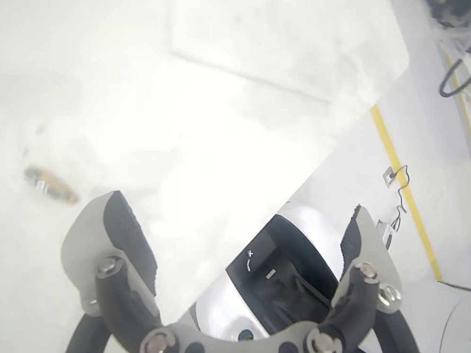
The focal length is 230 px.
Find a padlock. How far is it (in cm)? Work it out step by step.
Location: (50, 183)
Opposite edges: (26, 169), (76, 202)
Apparent size = √((76 − 26)² + (202 − 169)²) = 60 px
Physical size ≈ 5.4 cm
Depth = focal length × physical size / apparent size = 230 × 5.4 / 60 = 20.7 cm
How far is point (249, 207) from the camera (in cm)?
33.4
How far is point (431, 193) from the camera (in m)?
1.959
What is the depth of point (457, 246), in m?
2.251
